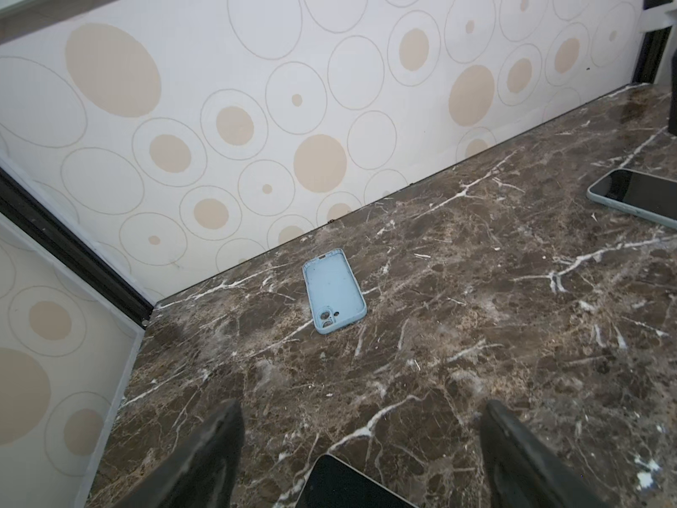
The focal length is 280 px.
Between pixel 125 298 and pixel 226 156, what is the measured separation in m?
0.32

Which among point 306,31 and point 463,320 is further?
point 306,31

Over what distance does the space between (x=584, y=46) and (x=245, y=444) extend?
35.00 inches

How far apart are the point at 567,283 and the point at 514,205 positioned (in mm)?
159

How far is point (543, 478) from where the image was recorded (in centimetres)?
6.0

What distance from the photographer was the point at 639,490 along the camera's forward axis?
7.34 inches

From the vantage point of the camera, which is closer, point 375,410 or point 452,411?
point 452,411

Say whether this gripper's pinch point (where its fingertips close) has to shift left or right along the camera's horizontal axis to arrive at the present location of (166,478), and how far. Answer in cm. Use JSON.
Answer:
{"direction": "left", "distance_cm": 4.5}

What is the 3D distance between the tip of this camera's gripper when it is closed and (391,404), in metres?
0.22

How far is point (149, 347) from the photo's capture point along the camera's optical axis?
492 mm

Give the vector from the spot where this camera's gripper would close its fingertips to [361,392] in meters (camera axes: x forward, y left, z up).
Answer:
(0.217, -0.019, -0.091)

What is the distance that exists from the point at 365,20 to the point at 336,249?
0.35 m

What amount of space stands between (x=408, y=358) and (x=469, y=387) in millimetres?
68

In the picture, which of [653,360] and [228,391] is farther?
[228,391]

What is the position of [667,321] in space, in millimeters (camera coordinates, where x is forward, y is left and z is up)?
(249, -318, -61)

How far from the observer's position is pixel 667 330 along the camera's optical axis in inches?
9.61

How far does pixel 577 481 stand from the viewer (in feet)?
0.19

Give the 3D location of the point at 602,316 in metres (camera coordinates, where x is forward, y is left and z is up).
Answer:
(0.274, -0.275, -0.061)

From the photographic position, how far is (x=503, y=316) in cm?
31.3

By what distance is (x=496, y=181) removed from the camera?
0.49 metres

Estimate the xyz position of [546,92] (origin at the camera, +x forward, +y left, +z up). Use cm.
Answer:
(58.6, -45.6, 33.0)

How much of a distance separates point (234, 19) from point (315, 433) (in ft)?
1.70

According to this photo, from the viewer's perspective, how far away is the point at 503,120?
0.60 m

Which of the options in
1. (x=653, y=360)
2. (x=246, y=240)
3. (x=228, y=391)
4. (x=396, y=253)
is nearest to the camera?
(x=653, y=360)

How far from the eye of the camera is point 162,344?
0.48 m

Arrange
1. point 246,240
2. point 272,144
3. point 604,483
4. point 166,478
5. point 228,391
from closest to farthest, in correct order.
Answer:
point 166,478 → point 604,483 → point 228,391 → point 272,144 → point 246,240

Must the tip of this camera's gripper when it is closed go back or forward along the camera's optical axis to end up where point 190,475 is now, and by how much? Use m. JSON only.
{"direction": "back", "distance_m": 0.024}
